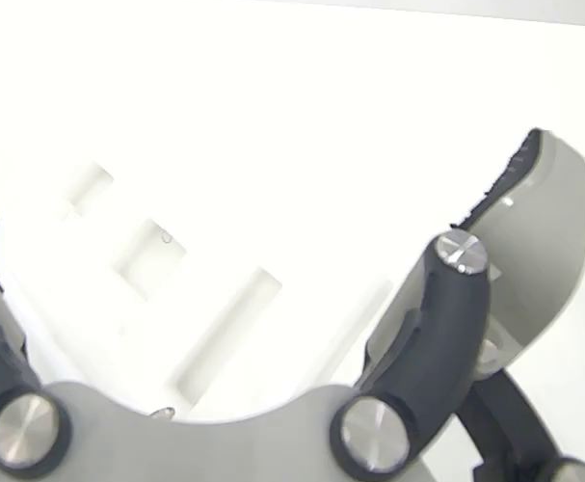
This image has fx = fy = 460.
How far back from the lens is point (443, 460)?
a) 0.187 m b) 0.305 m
b
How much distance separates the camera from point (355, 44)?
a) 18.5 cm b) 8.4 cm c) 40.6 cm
c
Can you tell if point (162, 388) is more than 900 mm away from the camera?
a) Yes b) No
b
